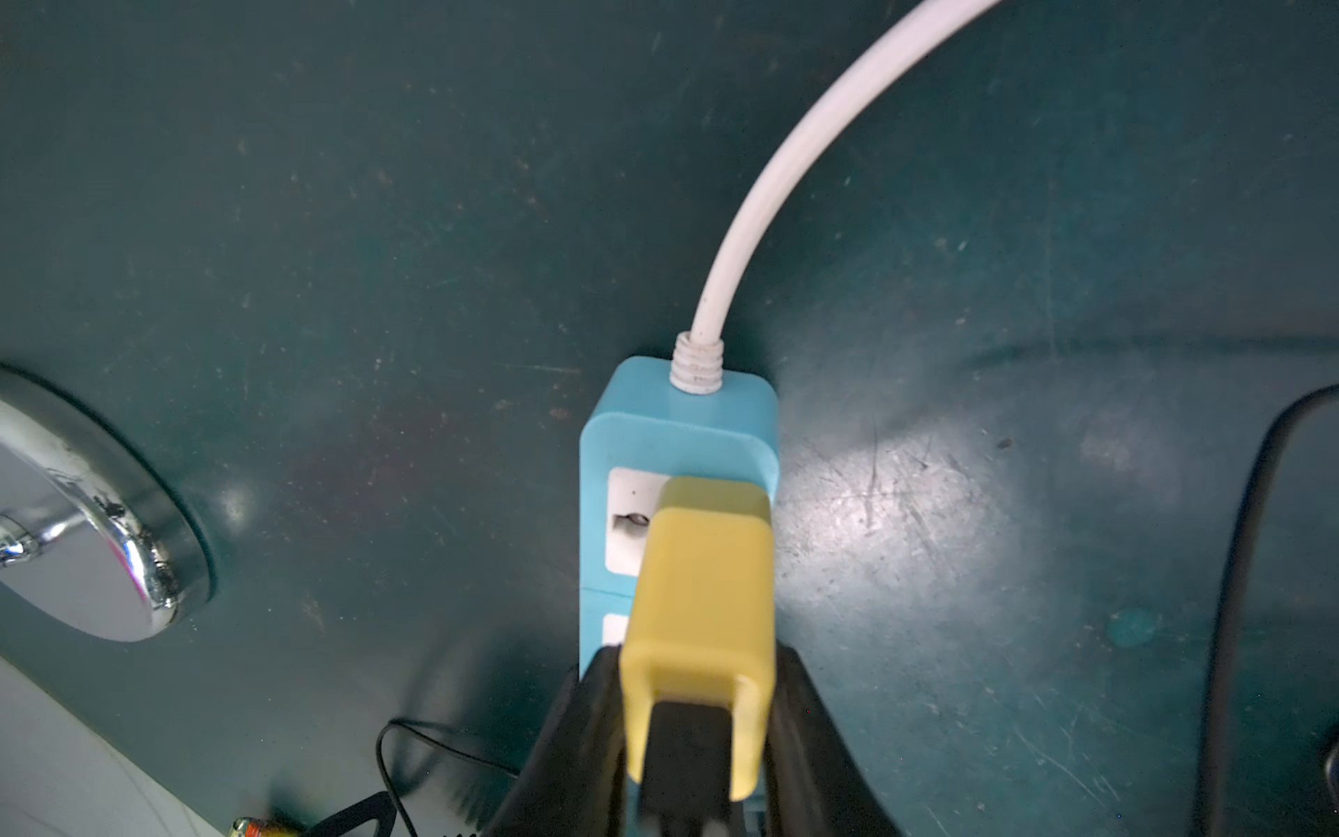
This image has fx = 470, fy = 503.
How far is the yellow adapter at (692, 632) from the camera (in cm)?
7.3
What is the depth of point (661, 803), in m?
0.064
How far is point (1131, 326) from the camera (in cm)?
10.9
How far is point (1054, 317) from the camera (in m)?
0.112
